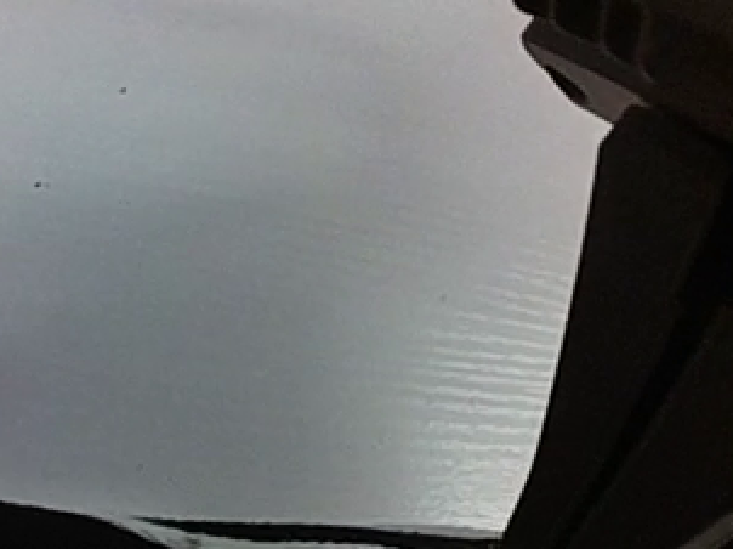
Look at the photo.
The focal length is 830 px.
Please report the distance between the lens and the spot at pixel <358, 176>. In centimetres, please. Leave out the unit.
24.2

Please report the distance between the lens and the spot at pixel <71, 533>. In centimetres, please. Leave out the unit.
12.5

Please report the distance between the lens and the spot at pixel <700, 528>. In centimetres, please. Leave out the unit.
8.1

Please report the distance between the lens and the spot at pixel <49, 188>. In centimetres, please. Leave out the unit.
21.3

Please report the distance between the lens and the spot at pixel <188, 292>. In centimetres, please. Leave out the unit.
21.2

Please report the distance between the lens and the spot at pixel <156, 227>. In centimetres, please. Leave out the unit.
21.7

